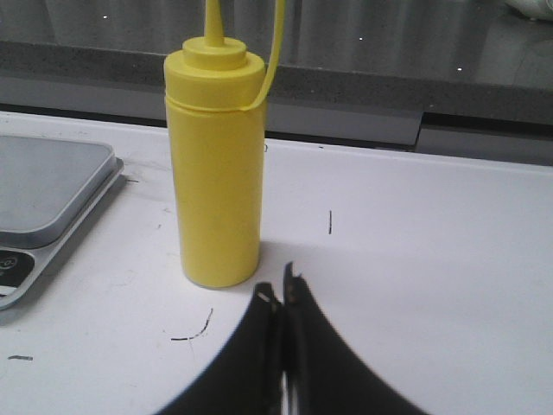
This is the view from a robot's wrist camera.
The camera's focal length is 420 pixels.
How much do the fingers need to go left or right to get in line with the seasoning bottle, in centimetres? Answer in JSON. Count right as positive.
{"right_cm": -3.9}
How far ahead along the tool axis is the seasoning bottle from the TCP, in centimetres? Answer in JSON.
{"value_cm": 15.3}
